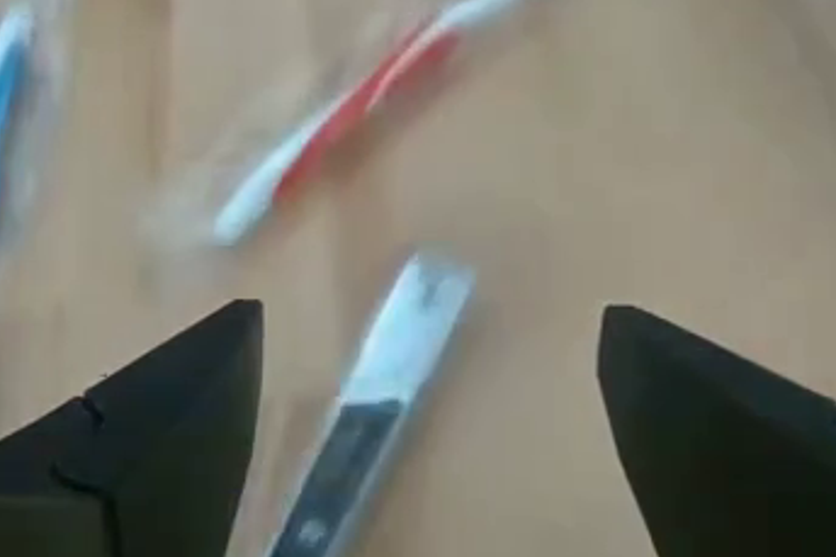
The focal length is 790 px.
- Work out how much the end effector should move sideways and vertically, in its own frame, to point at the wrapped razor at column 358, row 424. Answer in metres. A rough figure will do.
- Left: 0.01 metres; down: 0.05 metres.
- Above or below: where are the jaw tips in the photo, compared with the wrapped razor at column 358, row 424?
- Above.
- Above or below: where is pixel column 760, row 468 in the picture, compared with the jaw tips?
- Below.
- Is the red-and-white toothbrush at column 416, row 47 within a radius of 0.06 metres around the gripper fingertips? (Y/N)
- N.
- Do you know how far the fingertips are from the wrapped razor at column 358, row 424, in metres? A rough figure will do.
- 0.06 metres.
